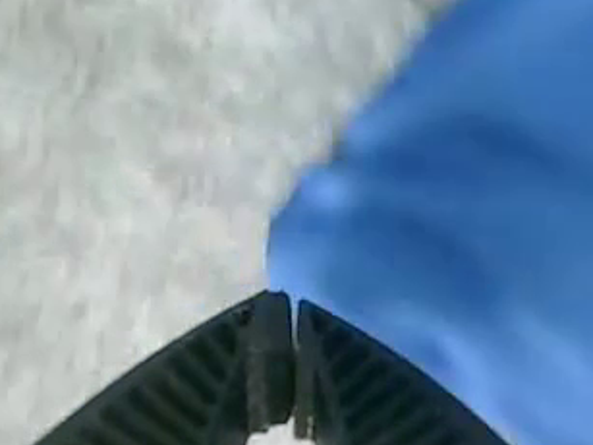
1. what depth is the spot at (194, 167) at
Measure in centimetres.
16
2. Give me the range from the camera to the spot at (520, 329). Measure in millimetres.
165
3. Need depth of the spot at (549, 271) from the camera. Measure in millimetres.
159
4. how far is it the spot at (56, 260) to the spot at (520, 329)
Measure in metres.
0.09
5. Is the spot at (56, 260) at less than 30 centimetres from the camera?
yes
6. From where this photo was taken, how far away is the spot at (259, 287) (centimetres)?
17
